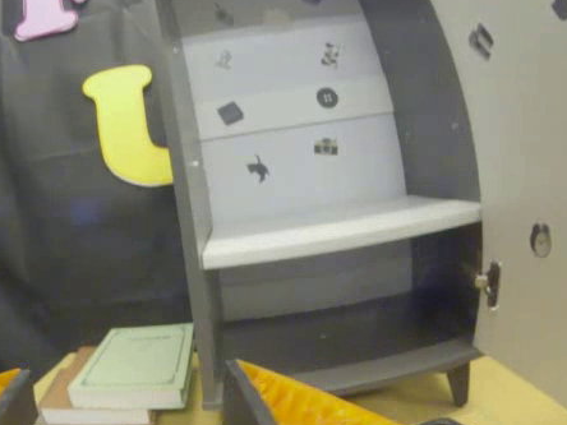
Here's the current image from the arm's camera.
How far off is the dark grey cabinet at (196, 218) from whoever took this picture?
=> 463 mm
How far off is the point at (82, 166) from whoever took this picture?
=> 860 mm
How far off is the point at (295, 312) from whoever took this picture?
=> 773 mm
How far off is the point at (216, 243) from whoever took this picture?
=> 535 mm
How far off is the point at (350, 32) from whoever took this picture?
=> 755 mm
How far off is the point at (137, 397) from whoever took this picture?
=> 537 mm
Under 400 mm from the camera, the point at (93, 58)? Reply YES or NO.
=> NO
Say the depth of the point at (97, 111).
=> 862 mm
